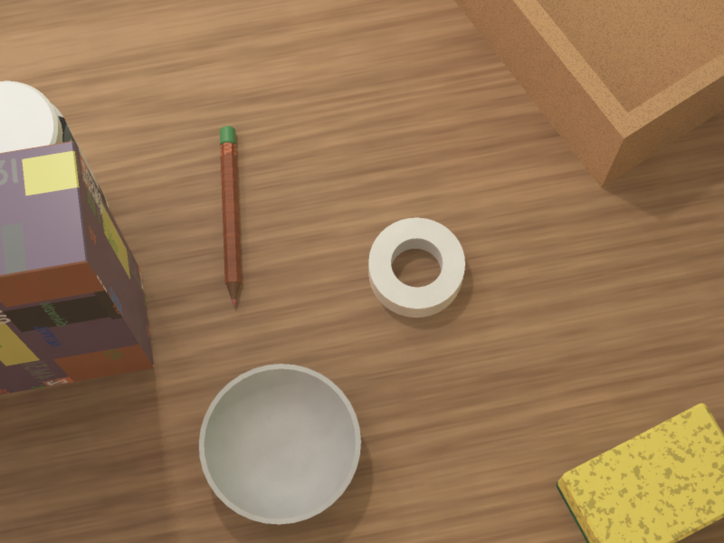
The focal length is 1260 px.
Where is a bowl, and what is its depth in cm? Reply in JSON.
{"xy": [280, 443], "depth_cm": 75.6}
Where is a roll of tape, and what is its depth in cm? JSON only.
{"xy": [428, 242], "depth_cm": 78.3}
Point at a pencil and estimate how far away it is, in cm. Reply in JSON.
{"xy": [230, 211], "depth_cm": 79.8}
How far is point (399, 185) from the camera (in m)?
0.814
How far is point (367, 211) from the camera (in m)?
0.808
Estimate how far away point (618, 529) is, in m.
0.712
